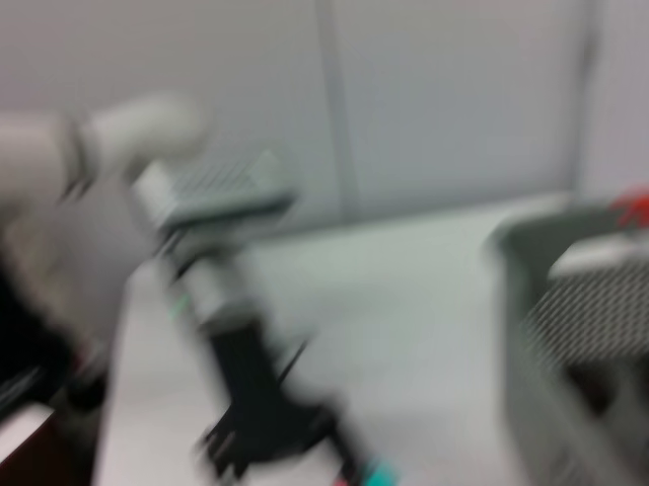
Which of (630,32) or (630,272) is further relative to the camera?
(630,32)

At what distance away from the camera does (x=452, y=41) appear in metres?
0.73

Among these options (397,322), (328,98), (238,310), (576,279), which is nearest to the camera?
(238,310)

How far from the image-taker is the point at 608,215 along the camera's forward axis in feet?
1.53

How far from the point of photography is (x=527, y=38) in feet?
2.41

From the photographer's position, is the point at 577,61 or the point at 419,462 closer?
the point at 419,462

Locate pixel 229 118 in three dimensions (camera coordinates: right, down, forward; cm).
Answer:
(-12.3, -15.5, 74.9)

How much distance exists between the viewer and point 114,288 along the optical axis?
84.8cm

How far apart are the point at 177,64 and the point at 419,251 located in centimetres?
35.5

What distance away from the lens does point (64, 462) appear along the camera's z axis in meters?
0.91

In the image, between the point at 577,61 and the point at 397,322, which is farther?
the point at 577,61

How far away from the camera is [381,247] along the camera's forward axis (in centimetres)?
75.7

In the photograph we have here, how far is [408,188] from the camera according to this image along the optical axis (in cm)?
84.1

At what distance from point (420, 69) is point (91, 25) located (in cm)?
37.4

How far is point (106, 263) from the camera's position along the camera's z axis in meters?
0.82

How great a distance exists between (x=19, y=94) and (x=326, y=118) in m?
0.35

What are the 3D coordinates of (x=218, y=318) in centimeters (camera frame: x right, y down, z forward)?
(-7.4, 4.8, 40.5)

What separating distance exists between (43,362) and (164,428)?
1.440ft

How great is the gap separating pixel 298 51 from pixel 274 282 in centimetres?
27.2

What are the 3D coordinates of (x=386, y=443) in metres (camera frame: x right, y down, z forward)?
(0.048, 0.167, 0.521)

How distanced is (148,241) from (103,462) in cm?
33.5

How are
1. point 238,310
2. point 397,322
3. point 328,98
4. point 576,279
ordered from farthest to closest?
point 328,98 → point 397,322 → point 576,279 → point 238,310

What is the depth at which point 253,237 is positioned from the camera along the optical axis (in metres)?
0.82
